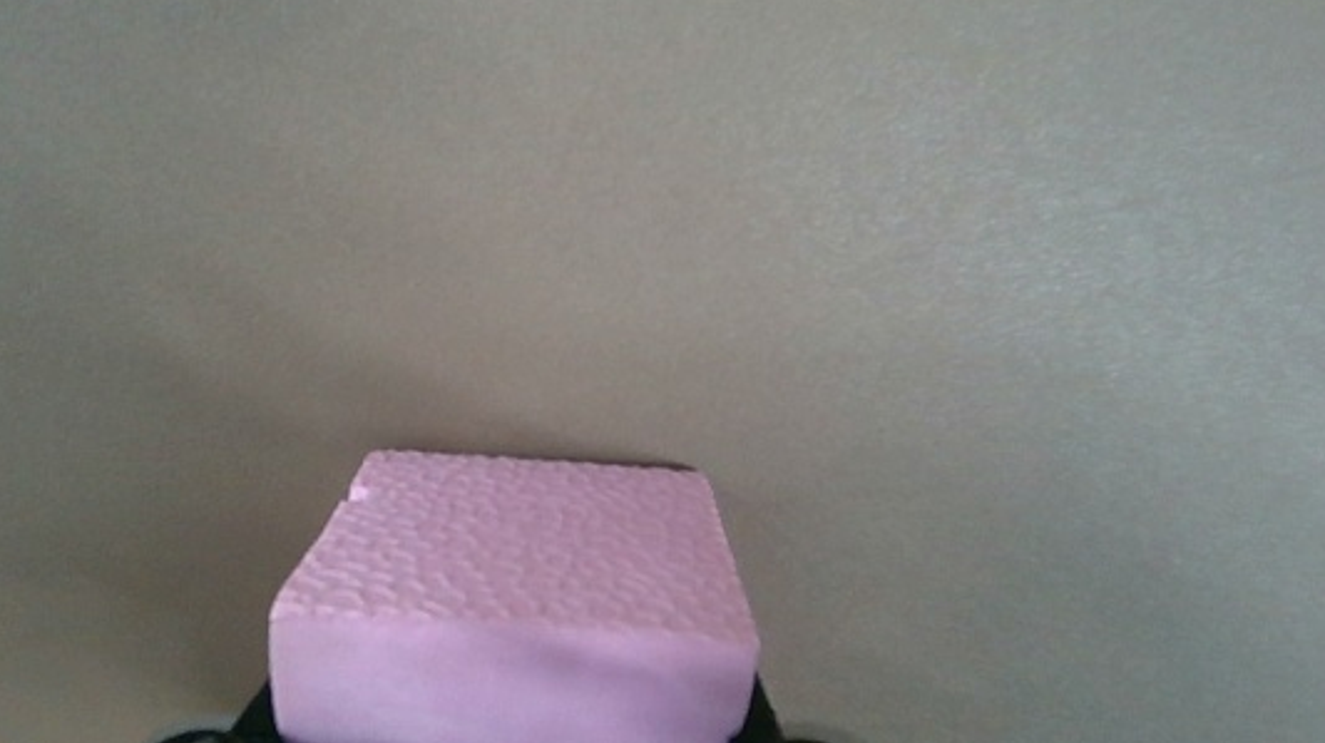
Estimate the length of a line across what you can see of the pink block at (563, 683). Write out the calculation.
True size ≈ 6.0 cm
Edges: (274, 683), (751, 683)
Size in pixels = 751 − 274 = 477 px
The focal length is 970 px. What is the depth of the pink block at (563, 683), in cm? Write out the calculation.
Distance = focal length × true size / size in pixels = 970 × 6.0 / 477 = 12.2 cm
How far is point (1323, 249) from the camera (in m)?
0.17
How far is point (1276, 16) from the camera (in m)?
0.16
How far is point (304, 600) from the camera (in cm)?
12.0
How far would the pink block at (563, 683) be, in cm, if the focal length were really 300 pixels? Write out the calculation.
Distance = focal length × true size / size in pixels = 300 × 6.0 / 477 = 3.8 cm
